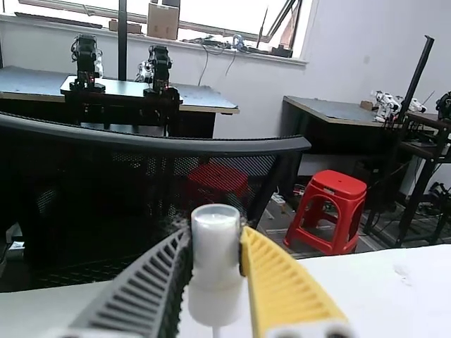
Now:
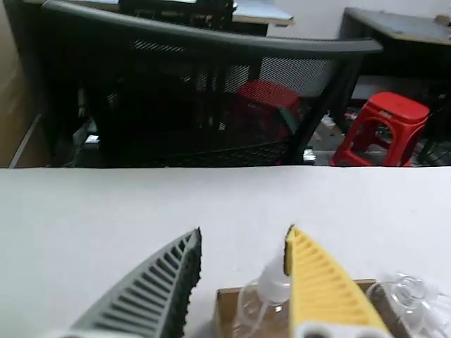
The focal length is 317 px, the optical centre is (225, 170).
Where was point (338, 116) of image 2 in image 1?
[287, 193]
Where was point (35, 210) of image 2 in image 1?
out of view
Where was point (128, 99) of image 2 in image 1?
[60, 202]
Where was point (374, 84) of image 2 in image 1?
[316, 161]
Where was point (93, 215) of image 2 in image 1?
out of view
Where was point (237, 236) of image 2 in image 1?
out of view
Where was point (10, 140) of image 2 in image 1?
out of view
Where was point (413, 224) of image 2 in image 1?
[364, 325]
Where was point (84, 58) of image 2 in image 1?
[10, 165]
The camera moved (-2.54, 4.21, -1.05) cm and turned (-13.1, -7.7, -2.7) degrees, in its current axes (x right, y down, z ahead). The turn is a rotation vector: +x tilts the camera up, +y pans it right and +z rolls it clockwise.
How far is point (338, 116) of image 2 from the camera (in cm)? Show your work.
Match in image 1: (287, 193)
Lens distortion: small
Without the rotation = (287, 193) rotated by (13.1, 7.7, 2.7) degrees = (334, 124)
Disparity in y = 124 − 116 = 8 px, too small to triangulate
Depth ≈ 215.2 cm
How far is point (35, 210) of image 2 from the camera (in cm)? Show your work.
Match in image 1: out of view, so can't triangulate
Depth ≈ 38.8 cm
